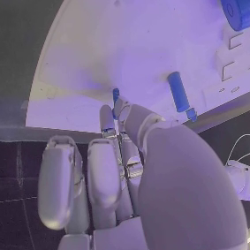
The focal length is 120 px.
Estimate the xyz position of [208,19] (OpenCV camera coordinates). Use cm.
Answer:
(7.4, -8.8, 8.2)

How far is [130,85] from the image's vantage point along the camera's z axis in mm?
162

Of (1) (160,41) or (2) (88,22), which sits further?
(1) (160,41)

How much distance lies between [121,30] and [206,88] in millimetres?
180

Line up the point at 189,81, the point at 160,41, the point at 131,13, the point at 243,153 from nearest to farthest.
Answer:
the point at 131,13 < the point at 160,41 < the point at 189,81 < the point at 243,153

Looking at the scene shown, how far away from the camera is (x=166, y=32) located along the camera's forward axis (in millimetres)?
99

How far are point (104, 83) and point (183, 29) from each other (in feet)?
0.334

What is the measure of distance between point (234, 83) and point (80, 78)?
274 mm

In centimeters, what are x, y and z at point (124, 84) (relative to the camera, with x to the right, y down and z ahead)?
(-0.2, -4.3, 15.8)

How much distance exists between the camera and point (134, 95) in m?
0.185

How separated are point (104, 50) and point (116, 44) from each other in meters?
0.012

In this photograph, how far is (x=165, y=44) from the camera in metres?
0.111

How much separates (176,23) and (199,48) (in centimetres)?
4.8

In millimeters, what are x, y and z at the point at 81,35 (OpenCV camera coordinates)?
(-39, -60, 92)

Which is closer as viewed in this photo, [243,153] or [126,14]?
[126,14]

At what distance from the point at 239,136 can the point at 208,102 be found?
0.547m

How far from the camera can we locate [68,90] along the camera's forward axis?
143 mm

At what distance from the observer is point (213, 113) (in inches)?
13.72

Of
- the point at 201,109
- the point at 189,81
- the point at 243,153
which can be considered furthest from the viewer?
the point at 243,153

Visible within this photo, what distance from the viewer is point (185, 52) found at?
121 mm

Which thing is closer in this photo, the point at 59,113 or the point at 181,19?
the point at 181,19

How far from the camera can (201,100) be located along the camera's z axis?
0.220 m

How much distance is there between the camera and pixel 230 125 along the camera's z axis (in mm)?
523
